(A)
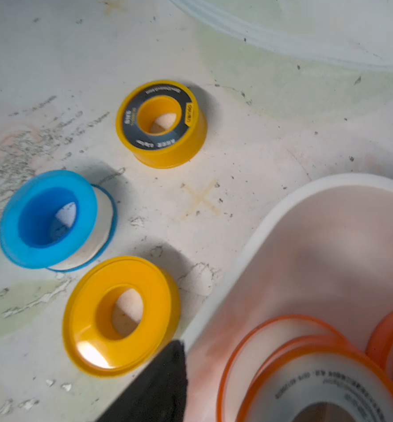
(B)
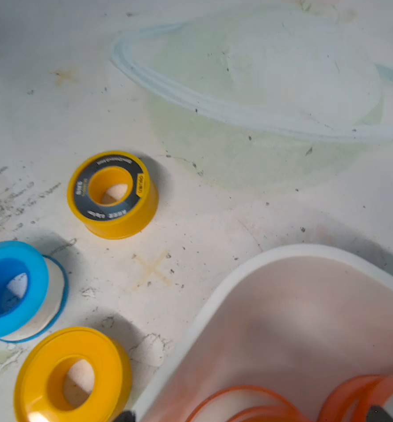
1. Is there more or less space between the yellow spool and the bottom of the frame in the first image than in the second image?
More
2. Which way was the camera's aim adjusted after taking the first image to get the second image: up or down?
Up
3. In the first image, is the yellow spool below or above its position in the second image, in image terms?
Above
